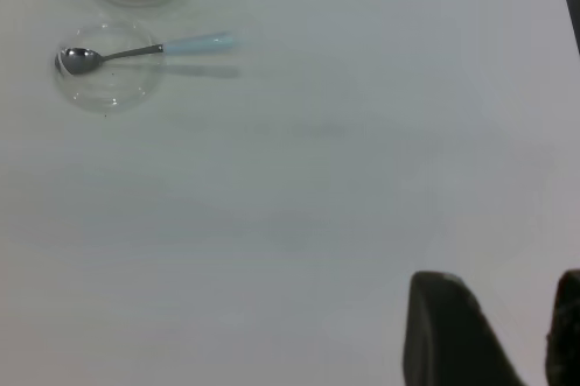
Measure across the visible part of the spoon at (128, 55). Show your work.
True span ≈ 14.3 cm
Edges: (61, 62), (234, 45)
Span in pixels = √((234 − 61)² + (62 − 45)²) = 174 px
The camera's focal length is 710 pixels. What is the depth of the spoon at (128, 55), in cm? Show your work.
Distance = focal length × true span / span in pixels = 710 × 14.3 / 174 = 58.4 cm
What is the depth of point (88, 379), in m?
0.454
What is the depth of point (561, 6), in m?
0.621
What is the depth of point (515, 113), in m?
0.563
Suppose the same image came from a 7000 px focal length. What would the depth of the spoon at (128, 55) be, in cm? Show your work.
Distance = focal length × true span / span in pixels = 7000 × 14.3 / 174 = 575.3 cm
